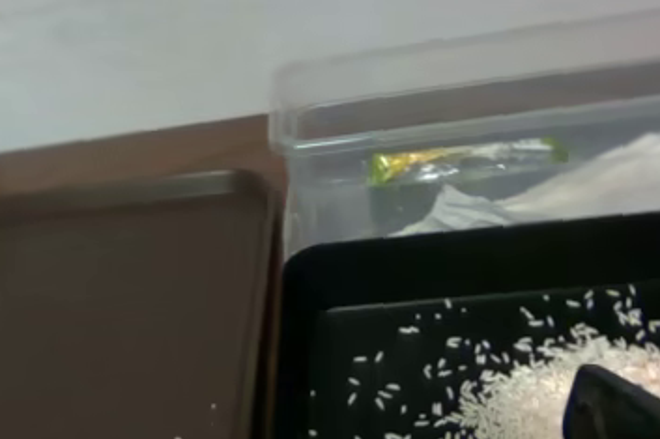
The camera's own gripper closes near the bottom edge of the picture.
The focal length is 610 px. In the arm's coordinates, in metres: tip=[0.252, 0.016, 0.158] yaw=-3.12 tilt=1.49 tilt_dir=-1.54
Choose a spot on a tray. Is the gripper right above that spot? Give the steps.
Tray: pixel (86, 292)
Where the gripper would land: below the image
Gap right in the image ~ -0.152 m
Gap up in the image ~ 0.261 m
Image right, in the arm's axes = (cos(yaw), sin(yaw)) = (cos(-3.12), sin(-3.12)) = (-1.000, -0.022)
Image up, in the arm's axes = (-sin(yaw), cos(yaw)) = (0.022, -1.000)
Move = gap right * image right + gap up * image up = -0.152 * (-1.000, -0.022) + 0.261 * (0.022, -1.000) = (0.158, -0.258) m
New position = tip + move = (0.252, 0.016) + (0.158, -0.258) = (0.410, -0.242) m
Length of the move = sqrt(0.158**2 + (-0.258)**2) = 0.303 m
Lined up (within 0.02 m)? 0.303 >= 0.02, so no
